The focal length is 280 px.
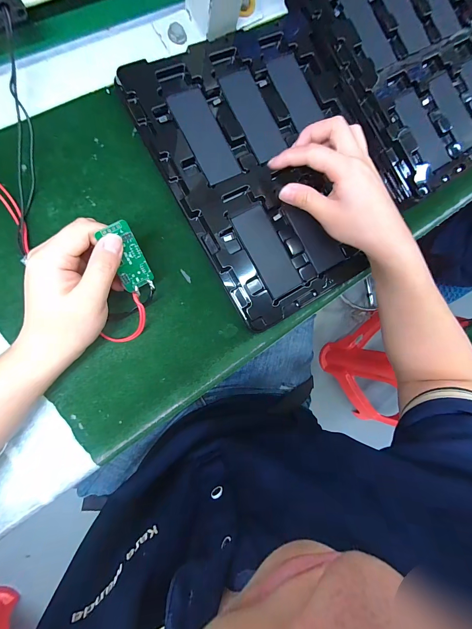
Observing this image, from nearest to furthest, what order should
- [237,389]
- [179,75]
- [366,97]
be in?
[179,75] < [366,97] < [237,389]

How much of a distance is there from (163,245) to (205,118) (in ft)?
0.440

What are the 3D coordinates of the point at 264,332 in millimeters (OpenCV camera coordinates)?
(30, 19, 291)

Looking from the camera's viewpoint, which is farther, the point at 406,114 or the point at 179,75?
the point at 406,114

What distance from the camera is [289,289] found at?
0.287 metres

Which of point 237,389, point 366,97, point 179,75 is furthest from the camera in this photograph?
point 237,389

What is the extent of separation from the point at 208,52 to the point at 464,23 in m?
0.327

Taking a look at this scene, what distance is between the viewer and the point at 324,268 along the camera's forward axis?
29.7 centimetres

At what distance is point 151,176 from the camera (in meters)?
0.273

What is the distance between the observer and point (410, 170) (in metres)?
0.309

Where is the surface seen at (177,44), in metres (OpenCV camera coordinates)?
(-0.060, -0.275, 0.282)

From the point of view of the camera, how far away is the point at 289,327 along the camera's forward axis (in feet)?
0.985

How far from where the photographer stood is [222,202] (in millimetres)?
272

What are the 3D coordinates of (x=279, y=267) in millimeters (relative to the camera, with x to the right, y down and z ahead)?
(45, -49, 286)

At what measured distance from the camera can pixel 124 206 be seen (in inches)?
10.51

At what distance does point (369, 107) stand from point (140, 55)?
0.809ft

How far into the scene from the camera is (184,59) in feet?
0.878

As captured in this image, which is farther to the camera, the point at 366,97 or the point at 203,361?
the point at 366,97

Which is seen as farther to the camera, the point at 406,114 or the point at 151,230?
the point at 406,114

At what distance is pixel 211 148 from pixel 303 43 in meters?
0.159

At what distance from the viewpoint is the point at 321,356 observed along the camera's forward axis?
113.0 cm

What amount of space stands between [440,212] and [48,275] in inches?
16.99

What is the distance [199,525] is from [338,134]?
0.351 meters
